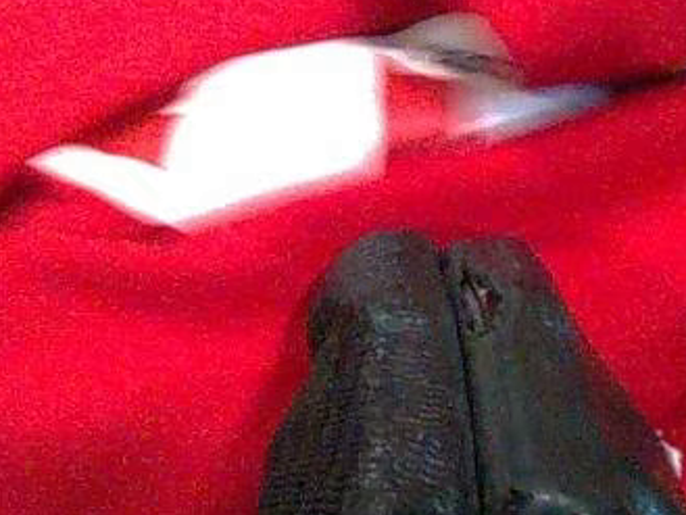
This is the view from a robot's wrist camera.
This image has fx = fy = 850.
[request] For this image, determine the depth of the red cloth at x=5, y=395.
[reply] 9.3 cm
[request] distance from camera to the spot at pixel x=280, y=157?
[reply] 10.3 cm
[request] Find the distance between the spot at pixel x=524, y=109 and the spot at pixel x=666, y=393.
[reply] 3.9 cm
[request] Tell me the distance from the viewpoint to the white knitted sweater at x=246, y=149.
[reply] Not in the image
